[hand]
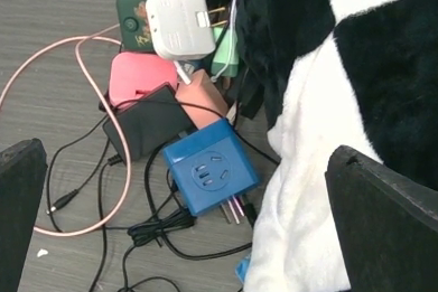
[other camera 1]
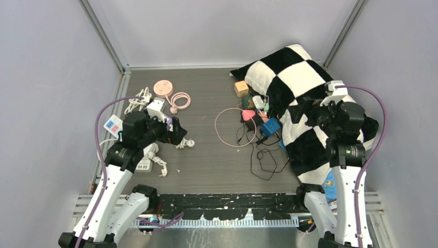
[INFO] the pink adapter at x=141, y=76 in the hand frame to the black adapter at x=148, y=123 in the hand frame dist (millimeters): 58
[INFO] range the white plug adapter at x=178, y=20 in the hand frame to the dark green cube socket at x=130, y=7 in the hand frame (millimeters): 59
